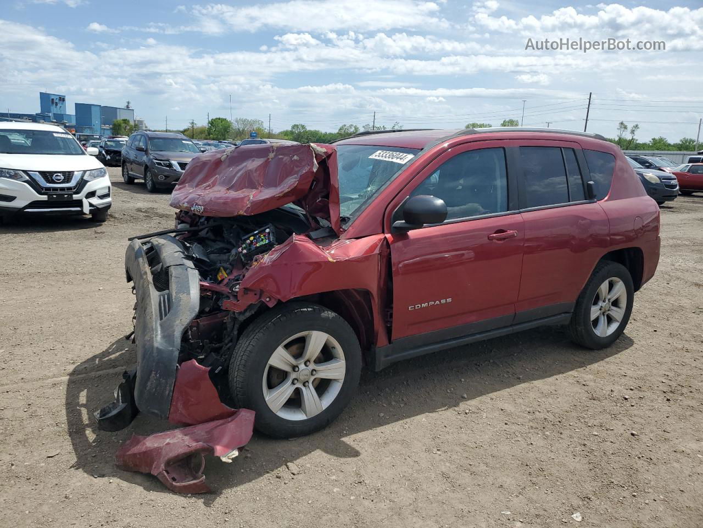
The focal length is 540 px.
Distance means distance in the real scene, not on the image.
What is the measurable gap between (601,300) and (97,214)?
373 inches

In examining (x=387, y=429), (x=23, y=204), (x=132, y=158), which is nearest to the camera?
(x=387, y=429)

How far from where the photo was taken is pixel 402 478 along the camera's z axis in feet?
10.1

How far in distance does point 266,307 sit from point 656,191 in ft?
63.5

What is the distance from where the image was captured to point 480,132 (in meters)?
4.17

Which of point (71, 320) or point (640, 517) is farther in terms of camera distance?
point (71, 320)

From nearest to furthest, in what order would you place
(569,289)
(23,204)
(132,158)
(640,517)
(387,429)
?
1. (640,517)
2. (387,429)
3. (569,289)
4. (23,204)
5. (132,158)

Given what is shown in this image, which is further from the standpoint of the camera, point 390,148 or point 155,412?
point 390,148

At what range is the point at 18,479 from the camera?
289cm

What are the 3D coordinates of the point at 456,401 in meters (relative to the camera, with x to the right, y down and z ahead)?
(0.77, 1.01, 4.00)

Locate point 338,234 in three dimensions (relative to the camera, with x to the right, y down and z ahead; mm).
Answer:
(-83, -193, 3510)

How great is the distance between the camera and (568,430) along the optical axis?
3650 millimetres

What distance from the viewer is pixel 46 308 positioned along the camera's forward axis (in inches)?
218

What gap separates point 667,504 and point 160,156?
1552 centimetres

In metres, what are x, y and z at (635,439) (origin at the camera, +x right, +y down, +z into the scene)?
(1.87, 1.15, 3.59)

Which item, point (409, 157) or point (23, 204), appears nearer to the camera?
point (409, 157)

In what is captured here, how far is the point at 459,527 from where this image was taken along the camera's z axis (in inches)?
106

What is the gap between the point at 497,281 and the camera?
404cm

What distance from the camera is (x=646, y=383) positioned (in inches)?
174

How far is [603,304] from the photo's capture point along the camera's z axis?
16.2 feet

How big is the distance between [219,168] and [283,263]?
64.9 inches

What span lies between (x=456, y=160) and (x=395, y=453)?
2071mm

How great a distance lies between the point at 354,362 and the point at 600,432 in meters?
1.73
